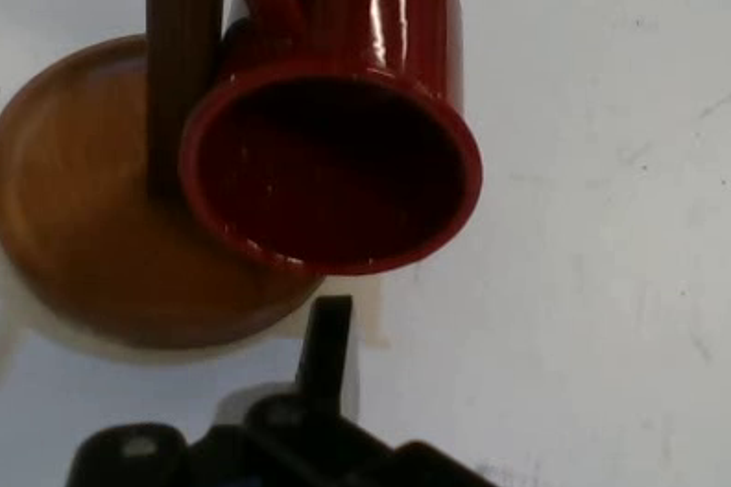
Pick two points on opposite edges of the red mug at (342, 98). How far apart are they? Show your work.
Physical size: about 7.9 cm
Edges: (218, 71), (465, 126)
Size in pixels = sqrt((465 - 218)^2 + (126 - 71)^2) = 253 px
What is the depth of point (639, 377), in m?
0.43
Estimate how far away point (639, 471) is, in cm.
40.7
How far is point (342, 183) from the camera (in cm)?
42.5
